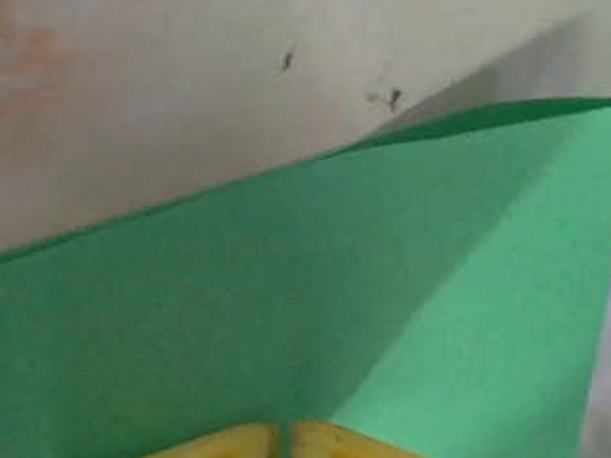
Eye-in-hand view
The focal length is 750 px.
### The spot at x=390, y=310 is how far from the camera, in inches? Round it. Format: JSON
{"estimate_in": 4}

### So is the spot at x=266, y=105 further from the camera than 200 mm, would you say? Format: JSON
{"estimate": false}

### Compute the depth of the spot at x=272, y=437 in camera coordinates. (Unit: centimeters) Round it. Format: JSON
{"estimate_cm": 9}

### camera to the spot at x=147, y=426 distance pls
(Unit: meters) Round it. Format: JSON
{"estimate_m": 0.08}

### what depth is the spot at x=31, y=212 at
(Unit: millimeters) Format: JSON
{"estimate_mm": 65}

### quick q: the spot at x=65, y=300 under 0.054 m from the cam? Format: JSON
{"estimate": false}

